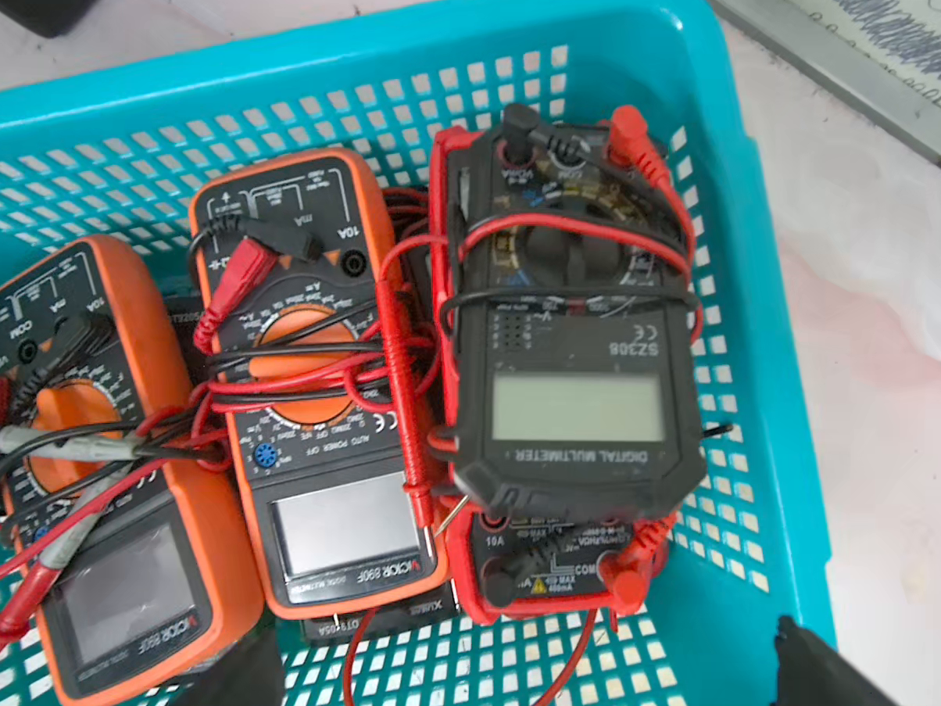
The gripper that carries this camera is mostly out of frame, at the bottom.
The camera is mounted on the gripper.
**please estimate depth for the black-faced meter at (573, 360)**
5.7 in

**I need the approach-axis distance from the fingertips to the red meter at (547, 579).**
2.8 in

**Is the gripper pointing at the red meter at (547, 579) tightly enough, meaning within 1 in?**
No

**Left/right offset of the flat dark meter at (376, 624) with respect to the end effector?**
Left 2.7 in

**Is the arm lined up on the black-faced meter at (573, 360), give or take 2 in?**
Yes

